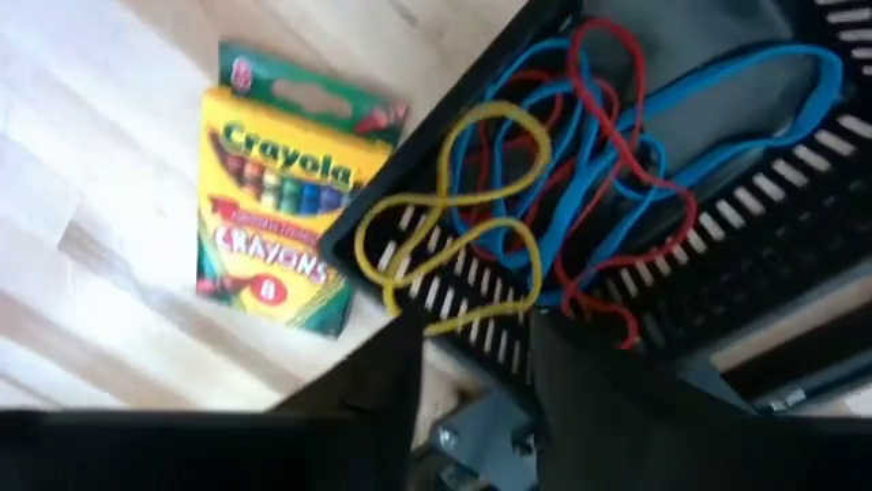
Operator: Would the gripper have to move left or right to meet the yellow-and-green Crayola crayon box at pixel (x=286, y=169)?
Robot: left
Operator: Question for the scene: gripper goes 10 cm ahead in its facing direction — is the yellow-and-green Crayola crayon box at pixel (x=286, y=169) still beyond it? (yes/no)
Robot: no
